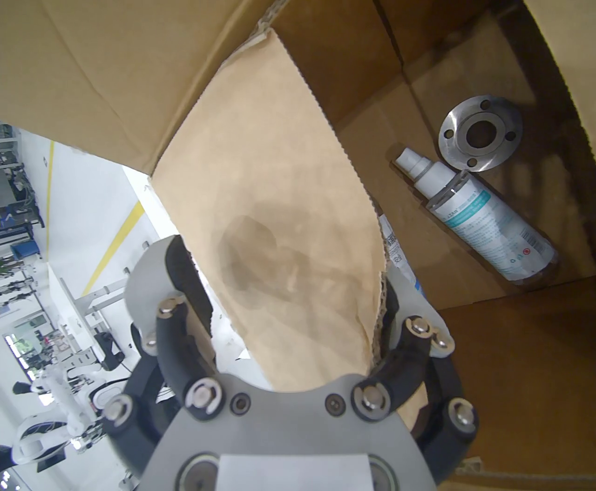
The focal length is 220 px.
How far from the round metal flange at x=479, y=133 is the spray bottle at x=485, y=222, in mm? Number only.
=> 71
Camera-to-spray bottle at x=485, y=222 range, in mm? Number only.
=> 159
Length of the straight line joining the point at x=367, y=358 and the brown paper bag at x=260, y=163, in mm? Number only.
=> 102
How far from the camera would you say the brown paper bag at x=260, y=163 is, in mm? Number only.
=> 101
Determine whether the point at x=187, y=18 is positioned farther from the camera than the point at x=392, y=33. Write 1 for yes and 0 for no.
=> 0
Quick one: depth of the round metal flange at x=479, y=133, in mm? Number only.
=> 163
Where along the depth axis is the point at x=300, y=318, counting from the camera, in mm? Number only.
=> 120
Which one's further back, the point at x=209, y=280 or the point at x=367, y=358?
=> point at x=209, y=280
